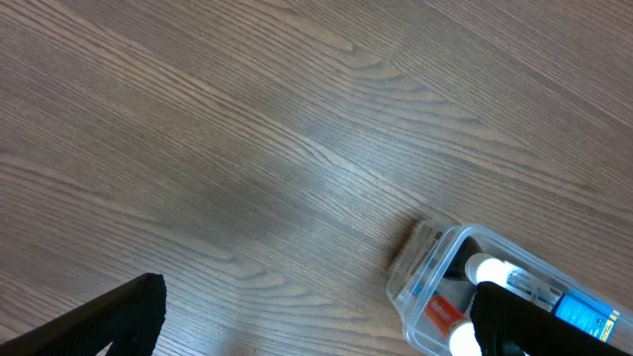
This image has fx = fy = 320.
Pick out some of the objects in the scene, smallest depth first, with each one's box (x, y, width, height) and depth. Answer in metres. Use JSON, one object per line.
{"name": "orange bottle", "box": [424, 294, 58, 62], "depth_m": 0.261}
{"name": "black object", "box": [443, 236, 39, 45], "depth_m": 0.324}
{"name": "clear plastic bin", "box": [387, 221, 246, 135], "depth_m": 0.337}

